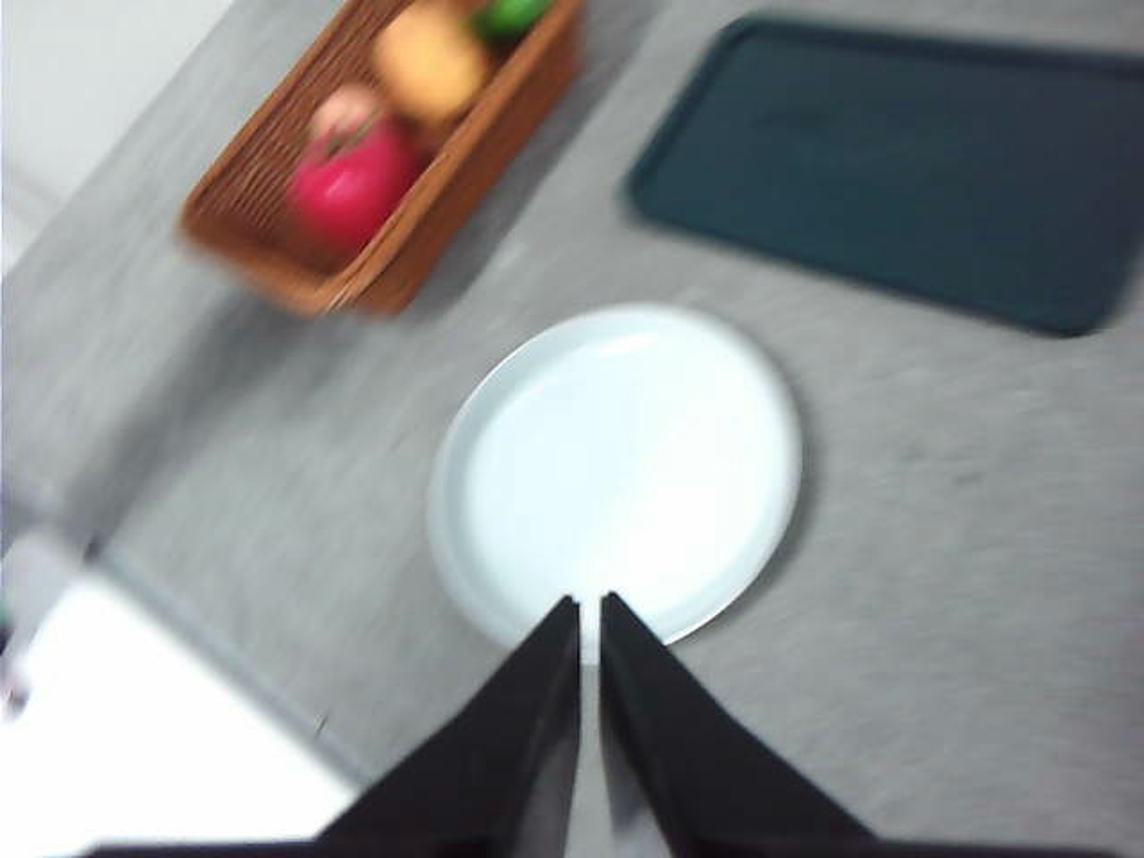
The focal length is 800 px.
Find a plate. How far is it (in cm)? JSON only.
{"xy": [619, 469], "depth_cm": 40.7}
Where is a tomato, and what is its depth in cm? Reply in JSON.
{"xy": [354, 177], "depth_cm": 49.8}
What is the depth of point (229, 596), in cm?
46.8
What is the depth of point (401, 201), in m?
0.512
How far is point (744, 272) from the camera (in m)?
0.435
